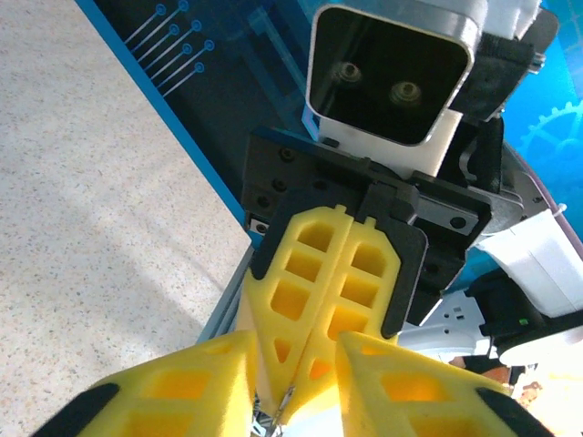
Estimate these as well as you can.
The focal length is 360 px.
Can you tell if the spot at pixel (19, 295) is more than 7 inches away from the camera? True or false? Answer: True.
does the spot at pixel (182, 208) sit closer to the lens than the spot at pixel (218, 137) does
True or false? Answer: True.
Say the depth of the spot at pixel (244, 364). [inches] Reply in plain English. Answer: Depth: 3.0 inches.
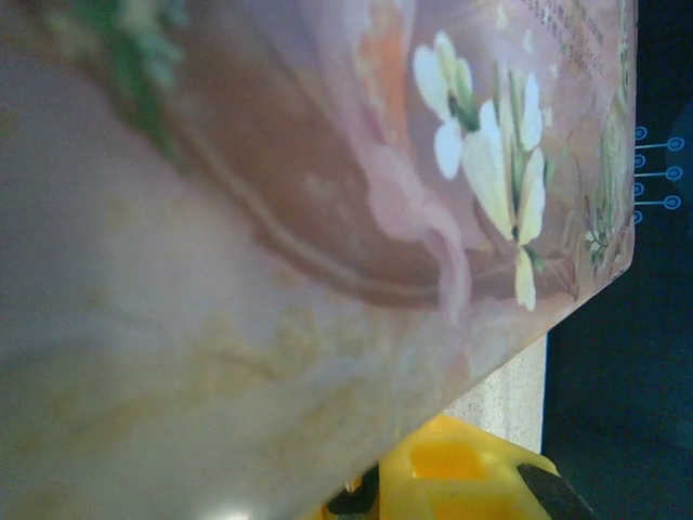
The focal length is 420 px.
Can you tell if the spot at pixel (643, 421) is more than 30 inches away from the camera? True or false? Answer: False.
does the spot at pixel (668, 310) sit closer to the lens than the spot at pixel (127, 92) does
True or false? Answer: False.
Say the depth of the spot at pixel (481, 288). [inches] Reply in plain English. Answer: Depth: 2.9 inches.
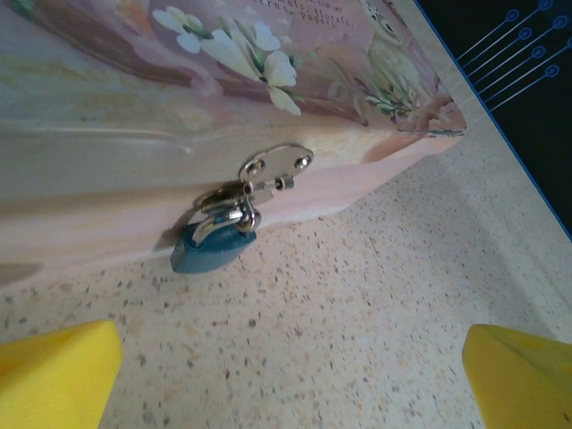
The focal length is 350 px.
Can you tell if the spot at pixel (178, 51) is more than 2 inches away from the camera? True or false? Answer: True.
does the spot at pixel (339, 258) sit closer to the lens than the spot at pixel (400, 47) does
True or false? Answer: False.
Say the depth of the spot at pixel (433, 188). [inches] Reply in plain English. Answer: Depth: 12.2 inches.
